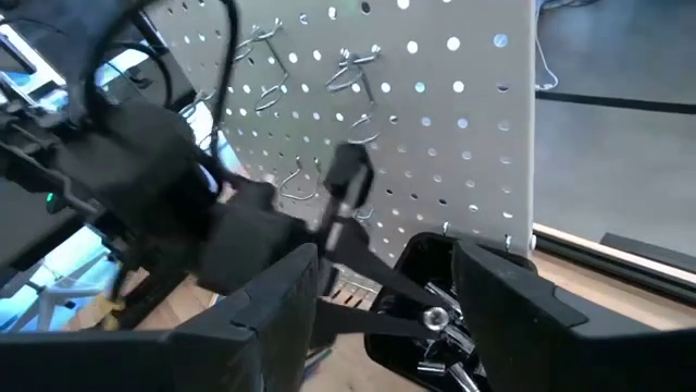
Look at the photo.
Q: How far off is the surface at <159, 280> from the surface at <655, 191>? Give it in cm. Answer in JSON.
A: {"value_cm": 172}
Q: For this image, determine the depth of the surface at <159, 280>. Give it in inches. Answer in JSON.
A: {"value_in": 28}
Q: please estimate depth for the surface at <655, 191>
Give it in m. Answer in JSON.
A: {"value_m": 1.36}
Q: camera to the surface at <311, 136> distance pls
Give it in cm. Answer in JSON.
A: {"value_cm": 32}
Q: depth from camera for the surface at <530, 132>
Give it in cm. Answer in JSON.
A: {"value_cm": 21}
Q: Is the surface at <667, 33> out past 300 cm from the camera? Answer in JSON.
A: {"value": false}
